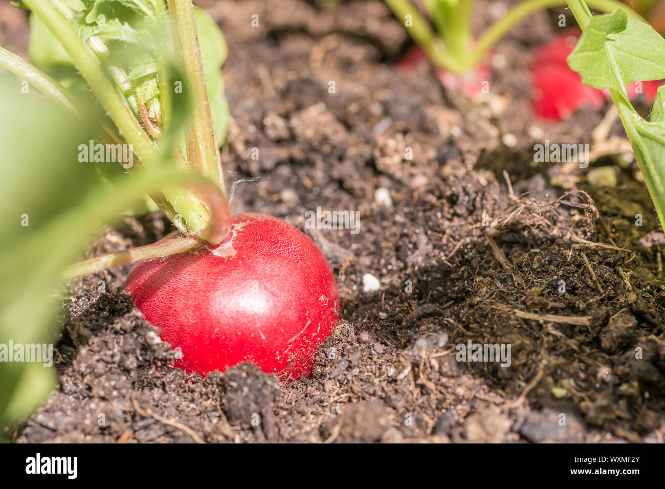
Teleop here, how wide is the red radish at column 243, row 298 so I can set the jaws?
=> 1.2 inches
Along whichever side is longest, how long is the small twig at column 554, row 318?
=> 0.4 inches
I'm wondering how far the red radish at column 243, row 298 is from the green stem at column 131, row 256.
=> 0.7 inches
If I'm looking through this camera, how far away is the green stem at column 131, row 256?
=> 4.5 inches
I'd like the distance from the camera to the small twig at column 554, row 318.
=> 4.7 inches
